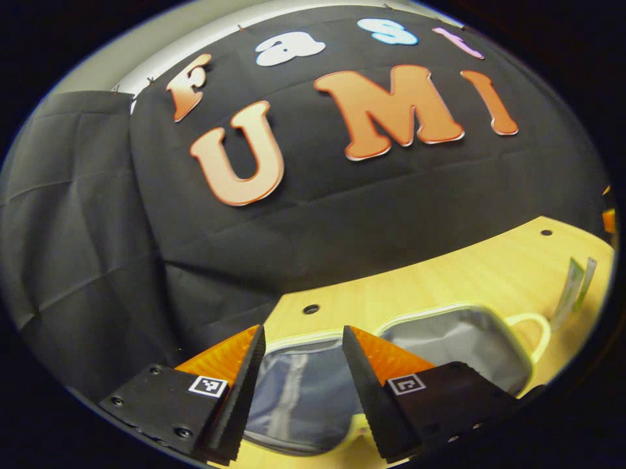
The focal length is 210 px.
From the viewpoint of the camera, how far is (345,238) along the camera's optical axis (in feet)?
2.104

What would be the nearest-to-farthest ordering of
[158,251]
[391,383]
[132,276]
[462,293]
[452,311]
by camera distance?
1. [391,383]
2. [452,311]
3. [462,293]
4. [132,276]
5. [158,251]

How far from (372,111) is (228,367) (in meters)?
0.646

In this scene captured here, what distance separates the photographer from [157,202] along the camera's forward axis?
64.7 cm

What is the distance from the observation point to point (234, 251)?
2.269 feet

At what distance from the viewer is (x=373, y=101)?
0.459m

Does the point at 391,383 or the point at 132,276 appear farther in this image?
the point at 132,276

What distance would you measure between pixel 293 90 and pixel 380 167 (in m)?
0.368

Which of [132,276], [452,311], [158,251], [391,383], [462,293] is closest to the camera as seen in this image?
[391,383]

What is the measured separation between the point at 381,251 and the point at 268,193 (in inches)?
16.01

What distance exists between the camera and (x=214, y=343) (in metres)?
0.733

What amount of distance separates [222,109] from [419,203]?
71.1 centimetres

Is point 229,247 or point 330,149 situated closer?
point 330,149

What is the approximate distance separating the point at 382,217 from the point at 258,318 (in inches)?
25.67

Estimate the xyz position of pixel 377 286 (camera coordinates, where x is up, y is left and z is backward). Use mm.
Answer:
(-186, -208, -623)

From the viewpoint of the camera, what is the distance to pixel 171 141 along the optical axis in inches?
22.70

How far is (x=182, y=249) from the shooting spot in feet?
2.267

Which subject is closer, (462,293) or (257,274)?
(462,293)

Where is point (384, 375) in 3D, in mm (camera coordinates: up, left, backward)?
(-77, -36, -75)

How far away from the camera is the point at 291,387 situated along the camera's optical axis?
273 mm

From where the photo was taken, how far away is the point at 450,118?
1.422 feet

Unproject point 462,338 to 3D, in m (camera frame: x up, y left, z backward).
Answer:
(-0.219, -0.286, -0.271)

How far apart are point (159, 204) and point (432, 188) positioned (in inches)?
37.78
